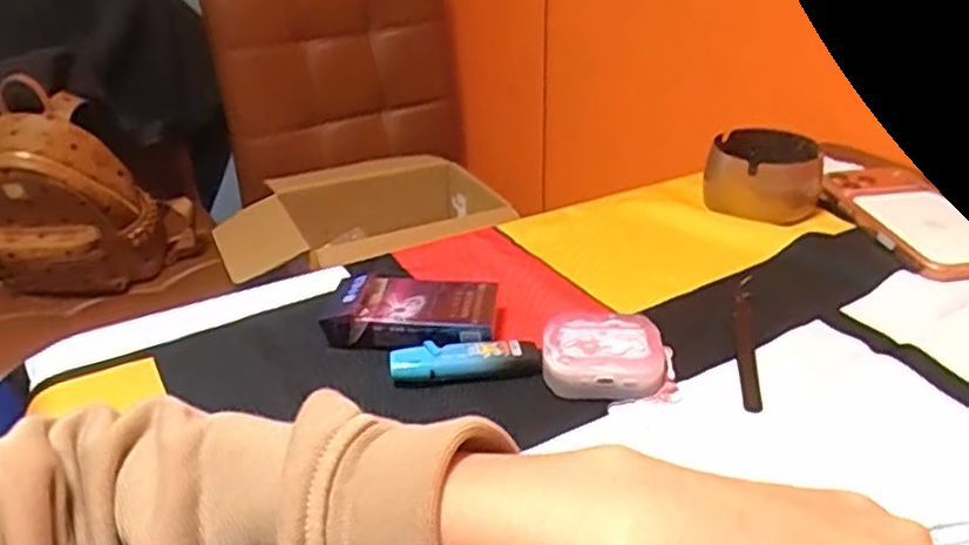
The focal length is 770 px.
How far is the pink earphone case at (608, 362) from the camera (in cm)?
42.7
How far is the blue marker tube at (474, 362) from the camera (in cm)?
43.7
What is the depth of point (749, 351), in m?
0.453
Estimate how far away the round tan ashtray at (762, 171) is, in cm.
61.4
